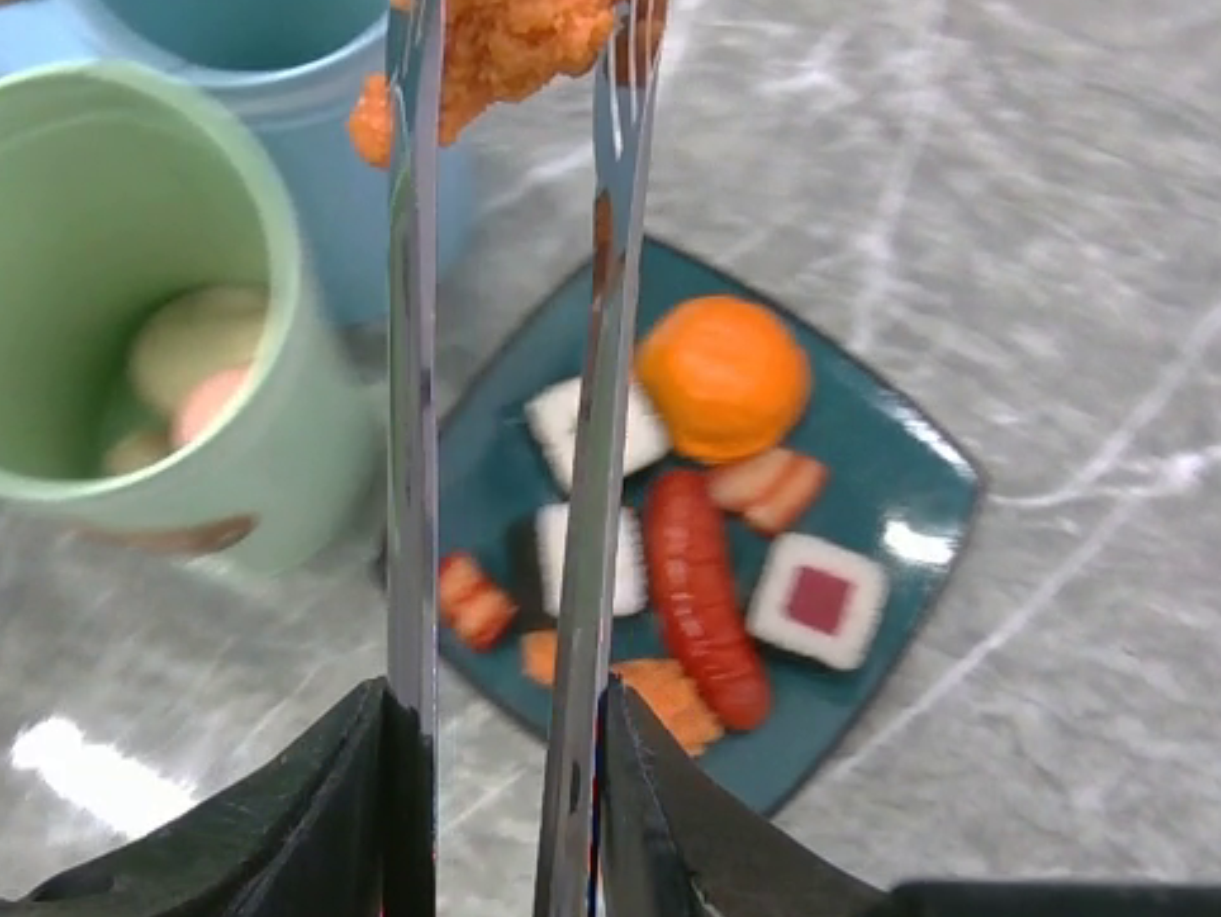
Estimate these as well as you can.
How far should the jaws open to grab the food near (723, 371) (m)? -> I'd estimate 0.055m.
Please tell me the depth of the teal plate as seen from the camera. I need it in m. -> That's 0.373m.
